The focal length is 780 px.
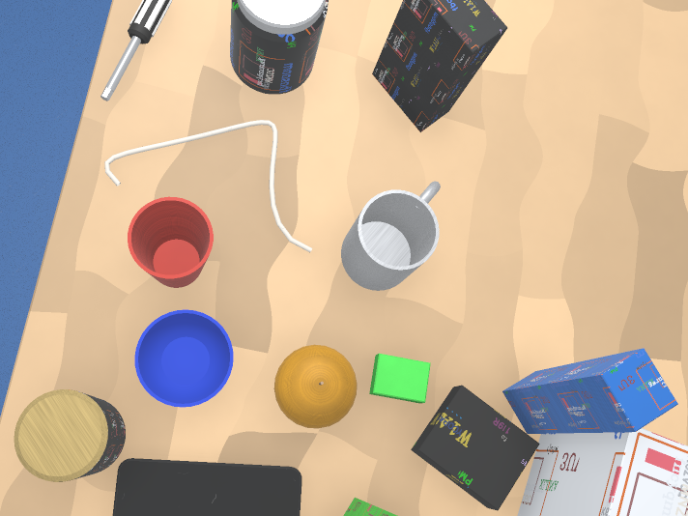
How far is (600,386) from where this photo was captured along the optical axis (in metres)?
0.563

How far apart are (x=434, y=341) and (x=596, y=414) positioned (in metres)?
0.192

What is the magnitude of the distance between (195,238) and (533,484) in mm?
379

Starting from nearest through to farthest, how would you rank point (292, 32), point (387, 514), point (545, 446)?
1. point (387, 514)
2. point (292, 32)
3. point (545, 446)

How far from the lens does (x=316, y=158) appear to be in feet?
2.528

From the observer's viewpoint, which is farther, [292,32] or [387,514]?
[292,32]

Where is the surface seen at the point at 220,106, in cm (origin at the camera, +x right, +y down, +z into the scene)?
(-12.1, -14.8, 76.7)

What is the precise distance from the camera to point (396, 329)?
74.4 centimetres

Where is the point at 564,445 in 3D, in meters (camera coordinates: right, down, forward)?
(0.191, 0.163, 0.682)

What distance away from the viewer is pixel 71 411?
0.568 metres

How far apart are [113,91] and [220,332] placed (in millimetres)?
254

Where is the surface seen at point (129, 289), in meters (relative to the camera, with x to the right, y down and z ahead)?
(-0.196, 0.029, 0.714)

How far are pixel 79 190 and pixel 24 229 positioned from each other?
1007 millimetres

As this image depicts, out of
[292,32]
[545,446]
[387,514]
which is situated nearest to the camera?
[387,514]

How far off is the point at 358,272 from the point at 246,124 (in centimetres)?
18.5

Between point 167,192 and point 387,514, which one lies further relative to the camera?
point 167,192

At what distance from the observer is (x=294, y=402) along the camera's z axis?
657 millimetres

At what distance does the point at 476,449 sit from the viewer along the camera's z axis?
2.300 ft

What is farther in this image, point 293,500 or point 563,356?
point 563,356

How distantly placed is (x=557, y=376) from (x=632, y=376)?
0.332 feet

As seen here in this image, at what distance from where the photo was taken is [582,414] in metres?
0.612

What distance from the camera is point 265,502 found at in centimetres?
68.3

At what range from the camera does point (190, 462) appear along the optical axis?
0.682 meters
